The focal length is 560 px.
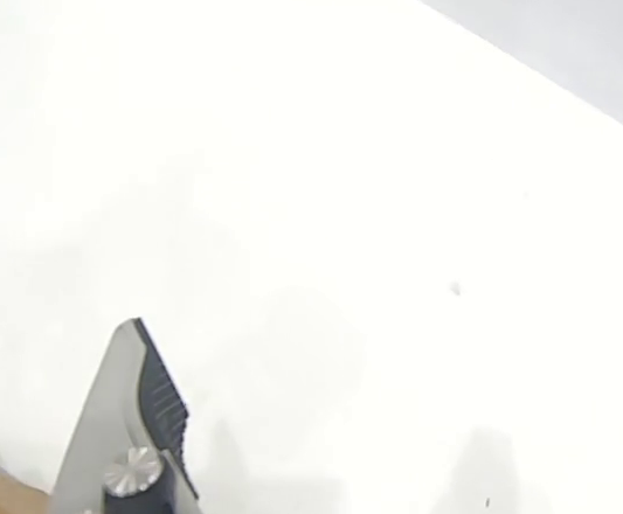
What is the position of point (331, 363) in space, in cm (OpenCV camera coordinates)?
(1.4, 4.9, 26.4)

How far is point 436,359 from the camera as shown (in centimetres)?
26.6

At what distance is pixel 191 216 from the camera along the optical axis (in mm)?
308

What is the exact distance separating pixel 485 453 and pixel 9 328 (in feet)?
0.734

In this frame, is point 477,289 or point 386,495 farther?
point 477,289

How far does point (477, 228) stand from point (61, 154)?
233 millimetres

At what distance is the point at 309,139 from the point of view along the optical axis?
1.114 feet

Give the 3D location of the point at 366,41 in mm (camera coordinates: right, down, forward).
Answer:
(43, -150, 390)

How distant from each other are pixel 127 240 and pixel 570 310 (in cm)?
23.3

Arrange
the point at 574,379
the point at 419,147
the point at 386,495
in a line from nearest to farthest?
the point at 386,495, the point at 574,379, the point at 419,147

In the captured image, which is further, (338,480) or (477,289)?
(477,289)

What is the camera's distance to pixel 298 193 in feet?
1.043

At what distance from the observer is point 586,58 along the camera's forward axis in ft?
4.708

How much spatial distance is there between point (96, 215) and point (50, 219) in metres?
0.022

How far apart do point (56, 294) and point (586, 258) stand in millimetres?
277

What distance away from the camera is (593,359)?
0.266 meters

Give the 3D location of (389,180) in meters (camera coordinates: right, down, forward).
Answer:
(0.051, -0.046, 0.325)

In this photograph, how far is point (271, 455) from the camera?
9.52 inches

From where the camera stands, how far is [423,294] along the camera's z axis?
28.4cm

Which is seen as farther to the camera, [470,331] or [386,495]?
[470,331]

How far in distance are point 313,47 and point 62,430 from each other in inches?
10.84

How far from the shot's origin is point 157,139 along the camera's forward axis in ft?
1.102

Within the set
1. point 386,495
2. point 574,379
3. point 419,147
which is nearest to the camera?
point 386,495
